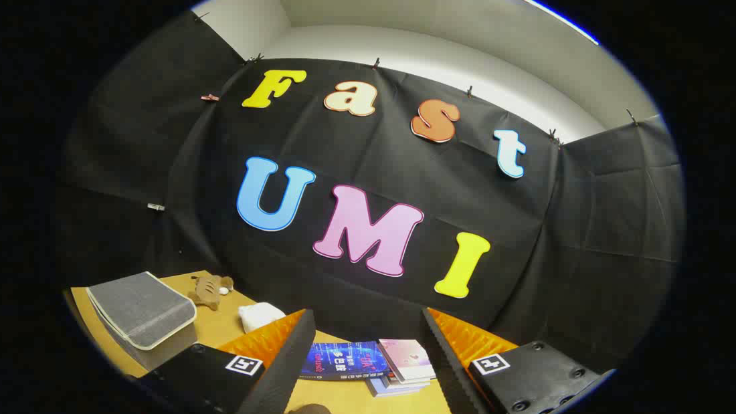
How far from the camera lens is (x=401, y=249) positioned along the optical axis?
2.566 feet

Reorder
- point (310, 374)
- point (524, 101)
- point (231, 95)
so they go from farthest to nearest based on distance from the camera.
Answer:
point (231, 95) > point (524, 101) > point (310, 374)

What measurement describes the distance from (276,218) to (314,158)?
31.6 cm

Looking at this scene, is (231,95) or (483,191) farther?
(231,95)

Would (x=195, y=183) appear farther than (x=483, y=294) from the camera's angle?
Yes

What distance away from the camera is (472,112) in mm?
831

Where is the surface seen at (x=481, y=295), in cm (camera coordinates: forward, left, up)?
(73.8, -46.2, -40.7)

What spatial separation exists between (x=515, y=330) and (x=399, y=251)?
698mm

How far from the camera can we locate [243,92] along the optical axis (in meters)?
0.941

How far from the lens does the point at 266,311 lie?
54.2 cm

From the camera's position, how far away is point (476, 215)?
0.778 metres

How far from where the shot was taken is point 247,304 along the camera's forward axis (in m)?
0.696

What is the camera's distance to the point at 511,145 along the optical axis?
800 millimetres

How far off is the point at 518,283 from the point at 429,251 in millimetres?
457

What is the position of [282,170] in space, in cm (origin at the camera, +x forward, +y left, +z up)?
(85.5, 35.6, 18.0)

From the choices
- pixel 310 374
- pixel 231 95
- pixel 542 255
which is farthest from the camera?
pixel 231 95

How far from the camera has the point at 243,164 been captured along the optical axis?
2.882ft

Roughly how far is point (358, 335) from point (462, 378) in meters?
0.867

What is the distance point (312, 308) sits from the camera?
2.548ft

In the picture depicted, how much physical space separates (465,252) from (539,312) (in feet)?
1.750

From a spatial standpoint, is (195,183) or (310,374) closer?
(310,374)

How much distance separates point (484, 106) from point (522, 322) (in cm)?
114.9

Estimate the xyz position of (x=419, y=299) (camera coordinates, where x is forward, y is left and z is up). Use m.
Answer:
(0.754, -0.199, -0.402)
